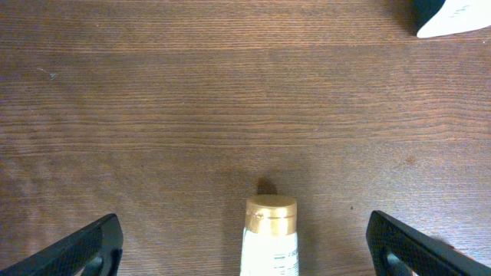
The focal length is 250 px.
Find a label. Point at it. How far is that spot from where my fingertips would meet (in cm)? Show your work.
Where the fingertips would meet: at (243, 226), depth ≈ 9.5 cm
Label: at (270, 252), depth ≈ 21.4 cm
Forward = object depth − fingertip depth = 21.4 − 9.5 = 11.9 cm
Right of the fingertips ≈ 2.2 cm
Down from the fingertips ≈ 6.5 cm
Distance = √(forward² + right² + down²) = √(11.9² + 2.2² + 6.5²) = 13.7 cm
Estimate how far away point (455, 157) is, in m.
0.264
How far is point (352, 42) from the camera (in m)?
0.266
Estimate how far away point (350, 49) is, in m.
0.265
